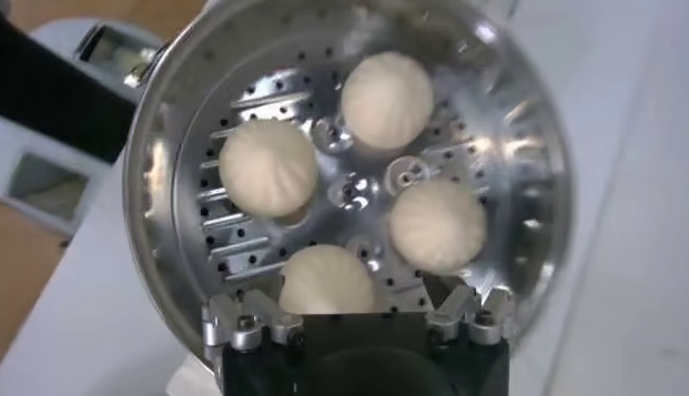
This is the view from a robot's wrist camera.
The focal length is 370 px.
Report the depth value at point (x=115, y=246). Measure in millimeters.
around 421 mm
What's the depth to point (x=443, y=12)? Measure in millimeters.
around 277 mm
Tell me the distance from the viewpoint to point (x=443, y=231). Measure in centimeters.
around 26.9 cm
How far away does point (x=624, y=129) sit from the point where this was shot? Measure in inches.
around 20.5 in
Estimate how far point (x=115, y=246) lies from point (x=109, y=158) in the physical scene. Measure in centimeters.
around 60.0 cm
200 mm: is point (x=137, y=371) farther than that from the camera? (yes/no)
yes
